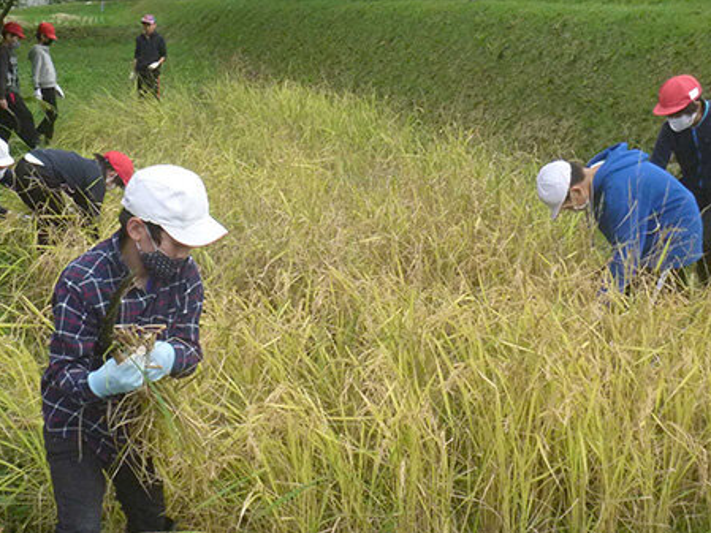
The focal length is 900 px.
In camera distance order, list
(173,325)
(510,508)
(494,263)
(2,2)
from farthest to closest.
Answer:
1. (2,2)
2. (494,263)
3. (510,508)
4. (173,325)

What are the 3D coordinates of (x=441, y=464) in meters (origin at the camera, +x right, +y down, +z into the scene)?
(0.28, 0.64, 2.92)

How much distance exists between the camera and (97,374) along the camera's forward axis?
218cm

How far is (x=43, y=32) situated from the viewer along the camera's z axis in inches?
365

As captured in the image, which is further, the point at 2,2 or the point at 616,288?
the point at 2,2

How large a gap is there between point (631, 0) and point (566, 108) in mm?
4135

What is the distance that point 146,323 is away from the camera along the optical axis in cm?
236

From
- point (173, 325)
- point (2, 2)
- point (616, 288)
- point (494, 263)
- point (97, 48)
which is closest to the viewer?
point (173, 325)

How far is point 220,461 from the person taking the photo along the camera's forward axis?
2815mm

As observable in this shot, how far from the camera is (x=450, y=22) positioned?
13626 mm

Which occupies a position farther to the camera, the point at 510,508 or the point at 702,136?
the point at 702,136

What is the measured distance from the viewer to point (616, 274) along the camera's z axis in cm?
404

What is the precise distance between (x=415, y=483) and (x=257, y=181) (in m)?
3.52

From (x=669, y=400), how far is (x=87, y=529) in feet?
6.46

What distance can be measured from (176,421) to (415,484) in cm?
79

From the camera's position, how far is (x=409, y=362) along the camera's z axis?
3.52m

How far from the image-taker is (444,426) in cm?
319

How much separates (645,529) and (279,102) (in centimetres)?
670

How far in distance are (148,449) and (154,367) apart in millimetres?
370

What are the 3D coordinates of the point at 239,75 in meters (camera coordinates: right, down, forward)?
(-1.68, -2.77, 13.06)

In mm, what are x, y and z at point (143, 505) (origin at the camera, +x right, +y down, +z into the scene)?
(-622, 701, 2599)

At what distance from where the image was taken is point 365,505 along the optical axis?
2988mm

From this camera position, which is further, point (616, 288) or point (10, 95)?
point (10, 95)
